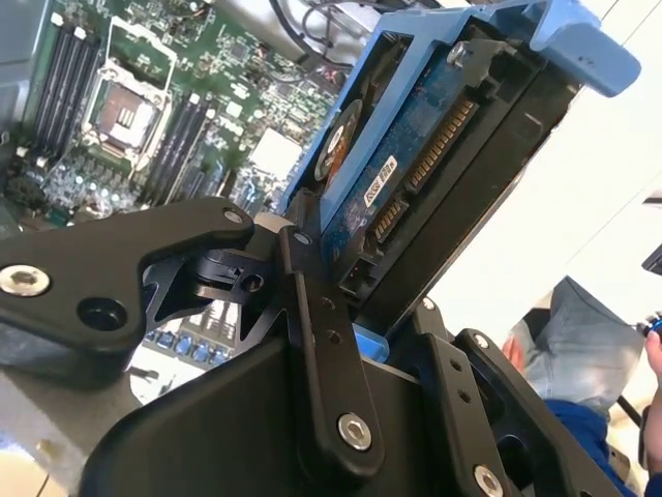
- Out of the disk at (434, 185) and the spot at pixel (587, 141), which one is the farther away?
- the spot at pixel (587, 141)
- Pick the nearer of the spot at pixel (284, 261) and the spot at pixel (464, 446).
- the spot at pixel (464, 446)
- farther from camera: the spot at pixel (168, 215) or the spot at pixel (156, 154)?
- the spot at pixel (156, 154)
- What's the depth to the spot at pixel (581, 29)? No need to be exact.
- around 3 in
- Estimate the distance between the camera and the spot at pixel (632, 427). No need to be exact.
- around 47 in
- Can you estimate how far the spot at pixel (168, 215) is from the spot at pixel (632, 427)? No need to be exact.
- around 61 in
